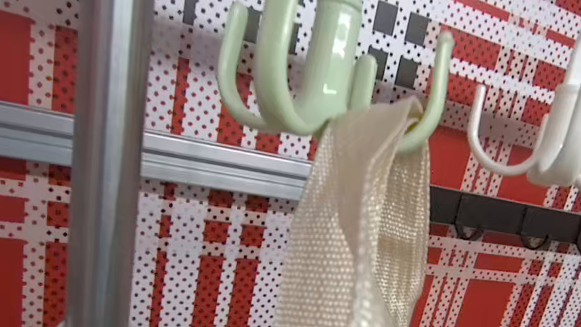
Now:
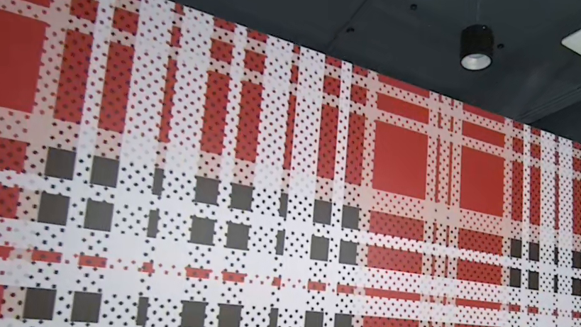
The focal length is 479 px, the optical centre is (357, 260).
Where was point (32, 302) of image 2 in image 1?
out of view
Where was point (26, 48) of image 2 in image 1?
out of view
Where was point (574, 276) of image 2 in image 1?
out of view
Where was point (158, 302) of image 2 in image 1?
out of view
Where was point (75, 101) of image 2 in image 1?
out of view
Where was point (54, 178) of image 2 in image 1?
out of view
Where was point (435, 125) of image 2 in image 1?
out of view
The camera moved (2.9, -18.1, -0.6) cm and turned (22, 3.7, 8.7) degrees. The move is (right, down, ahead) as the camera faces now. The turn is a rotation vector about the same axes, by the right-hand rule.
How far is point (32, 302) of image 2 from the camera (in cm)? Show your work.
In image 1: out of view, so can't triangulate
Depth by eye ~ 35.2 cm
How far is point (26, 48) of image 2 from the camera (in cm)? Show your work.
In image 1: out of view, so can't triangulate
Depth by eye ~ 36.5 cm
